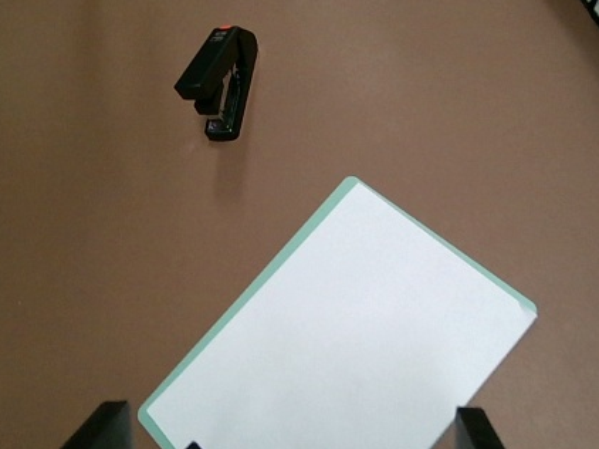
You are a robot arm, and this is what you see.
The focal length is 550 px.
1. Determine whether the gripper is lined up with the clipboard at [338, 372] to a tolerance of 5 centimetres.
No
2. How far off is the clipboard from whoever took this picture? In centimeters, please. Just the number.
48.0
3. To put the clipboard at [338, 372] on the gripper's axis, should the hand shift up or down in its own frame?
down
